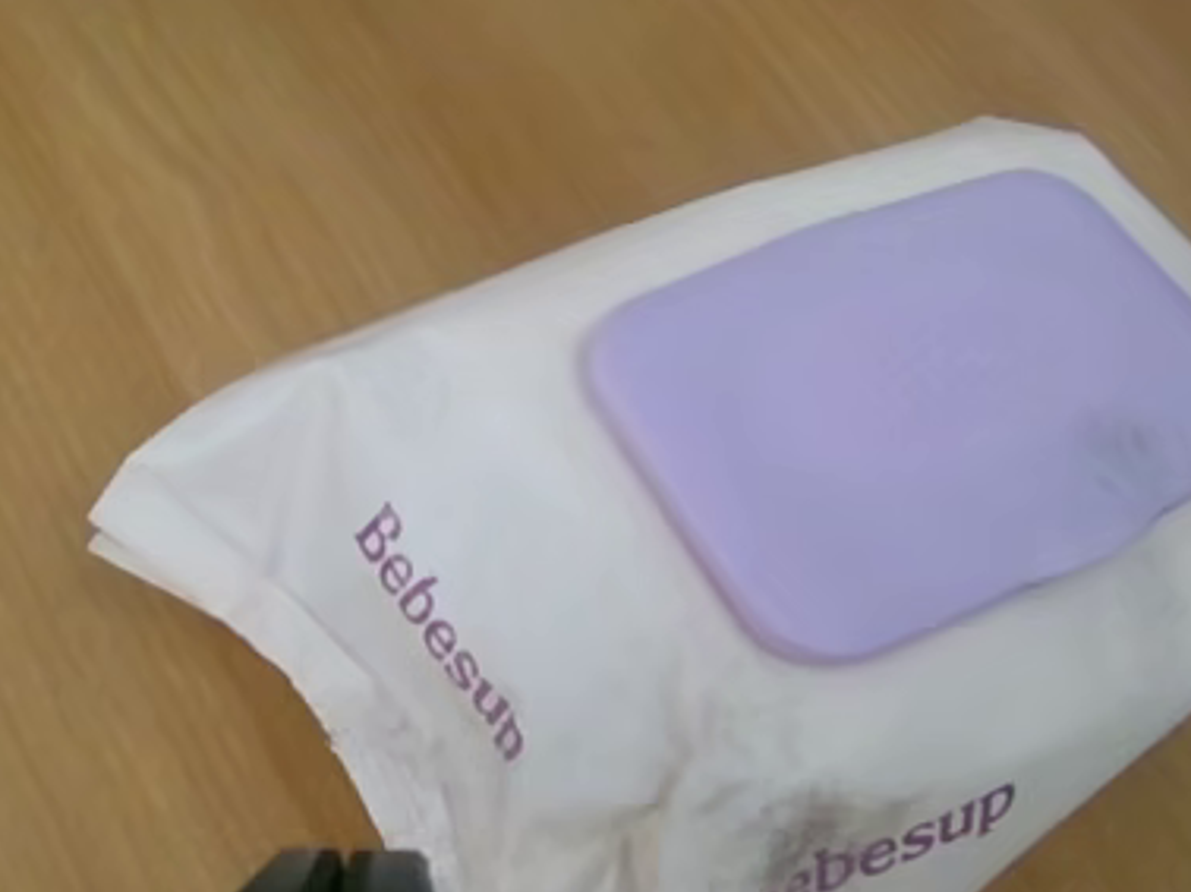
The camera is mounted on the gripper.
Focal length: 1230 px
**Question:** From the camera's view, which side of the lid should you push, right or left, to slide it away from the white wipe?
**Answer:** Left

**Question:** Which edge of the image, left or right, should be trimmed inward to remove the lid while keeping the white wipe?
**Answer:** Right

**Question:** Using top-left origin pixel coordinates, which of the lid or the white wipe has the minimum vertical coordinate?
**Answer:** The lid

